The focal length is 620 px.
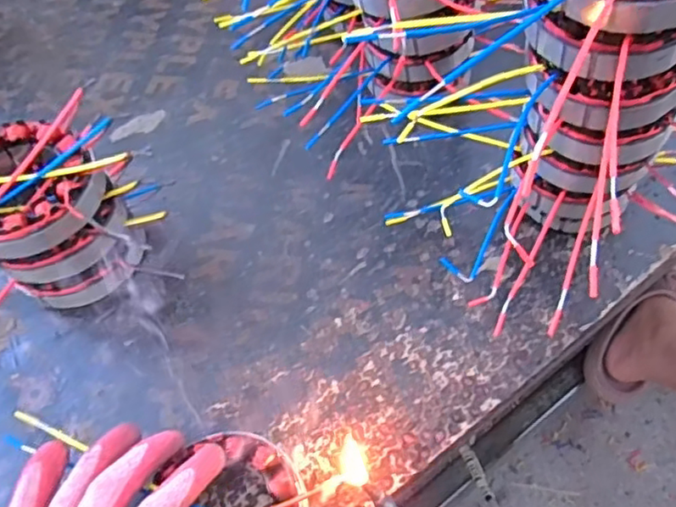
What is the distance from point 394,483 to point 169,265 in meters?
0.220

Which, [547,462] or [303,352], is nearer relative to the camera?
[303,352]

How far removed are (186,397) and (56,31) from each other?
38.9cm

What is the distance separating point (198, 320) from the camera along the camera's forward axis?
0.446 m

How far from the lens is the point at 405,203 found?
0.469 m

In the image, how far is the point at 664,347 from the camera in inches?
26.17

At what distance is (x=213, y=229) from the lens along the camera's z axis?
47.8 centimetres

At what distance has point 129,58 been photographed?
588 millimetres

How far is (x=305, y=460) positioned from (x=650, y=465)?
0.684 m

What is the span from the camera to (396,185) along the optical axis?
1.571ft

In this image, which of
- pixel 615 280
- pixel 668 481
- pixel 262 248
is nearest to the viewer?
pixel 615 280

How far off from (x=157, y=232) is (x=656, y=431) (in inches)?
30.11

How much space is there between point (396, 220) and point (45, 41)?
38.4 cm

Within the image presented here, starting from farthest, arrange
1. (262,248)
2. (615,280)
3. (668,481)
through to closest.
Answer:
(668,481)
(262,248)
(615,280)

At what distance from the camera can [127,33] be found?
60.5cm

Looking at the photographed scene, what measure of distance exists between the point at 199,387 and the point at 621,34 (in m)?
0.322

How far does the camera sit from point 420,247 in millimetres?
448

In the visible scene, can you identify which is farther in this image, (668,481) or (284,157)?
(668,481)

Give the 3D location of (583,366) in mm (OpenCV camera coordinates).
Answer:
(317, 146, 764)

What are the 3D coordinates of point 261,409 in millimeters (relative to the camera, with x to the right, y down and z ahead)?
(-45, 98, 404)

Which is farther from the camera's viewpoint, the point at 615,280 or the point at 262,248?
the point at 262,248

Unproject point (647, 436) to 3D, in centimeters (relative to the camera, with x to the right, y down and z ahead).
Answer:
(45.7, 27.0, 86.6)

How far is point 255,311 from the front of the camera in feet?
1.449
